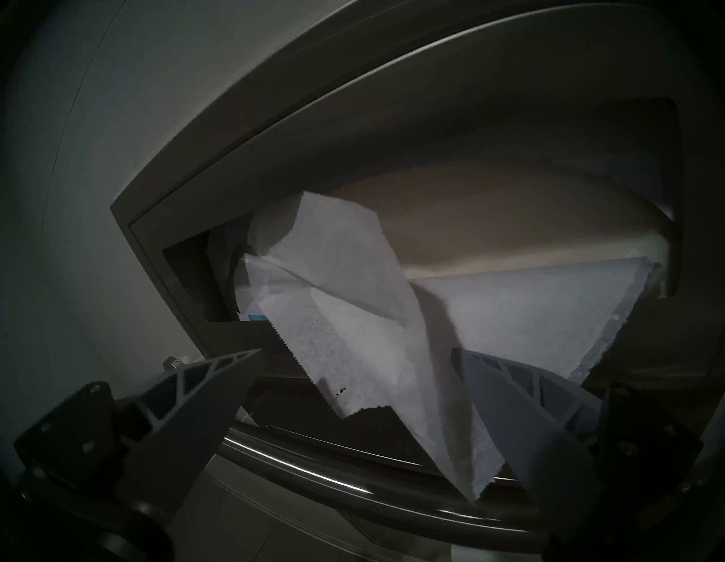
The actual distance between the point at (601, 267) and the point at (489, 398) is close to 3 inches.
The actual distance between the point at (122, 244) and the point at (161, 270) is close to 3 inches.
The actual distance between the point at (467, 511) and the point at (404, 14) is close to 9 inches.
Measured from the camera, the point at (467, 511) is 5 inches away.
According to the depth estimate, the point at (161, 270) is 9 inches from the camera.
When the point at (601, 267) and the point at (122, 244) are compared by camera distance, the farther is the point at (122, 244).
